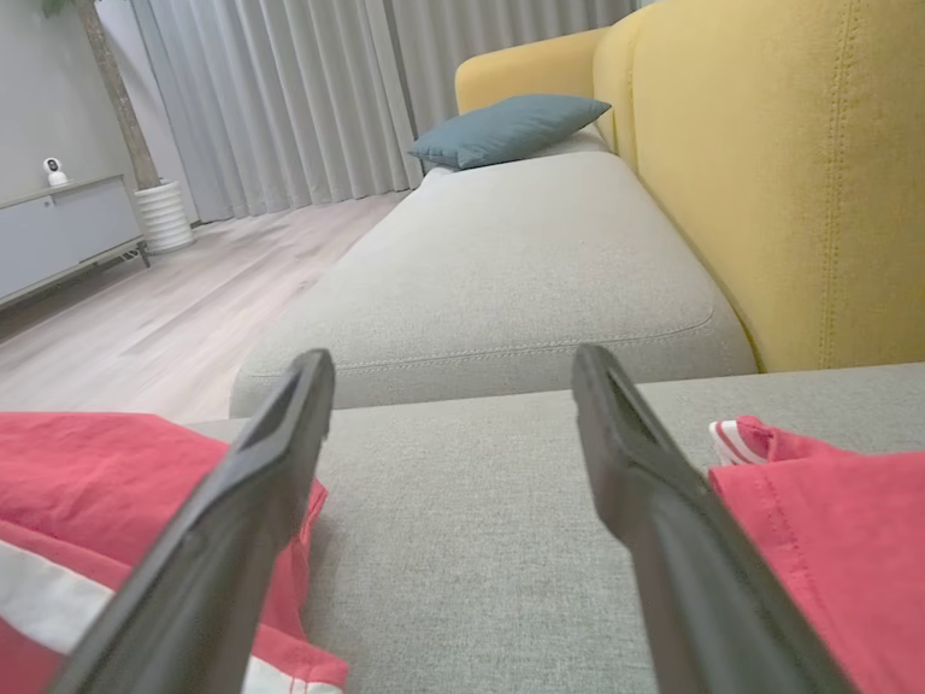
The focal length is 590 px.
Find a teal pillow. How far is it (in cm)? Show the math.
Location: (506, 130)
Endpoints: (424, 160), (596, 100)
Size in the image = sqrt((596 - 424)**2 + (160 - 100)**2) = 182 px
True size ~ 51.7 cm
Distance from the camera = focal length * true size / size in the image = 590 * 51.7 / 182 = 167.6 cm
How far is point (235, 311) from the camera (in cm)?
203.8
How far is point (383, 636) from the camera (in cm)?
23.4
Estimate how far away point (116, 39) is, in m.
3.419
